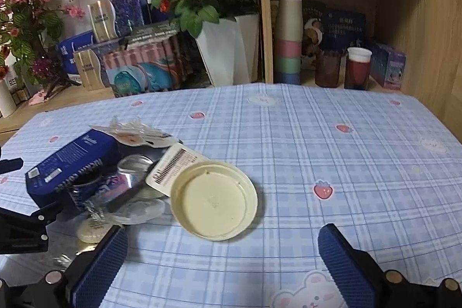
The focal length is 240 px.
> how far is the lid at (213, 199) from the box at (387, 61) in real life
Approximately 24.2 in.
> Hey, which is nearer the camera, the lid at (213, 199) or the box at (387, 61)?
The lid.
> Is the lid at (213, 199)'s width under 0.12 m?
Yes.
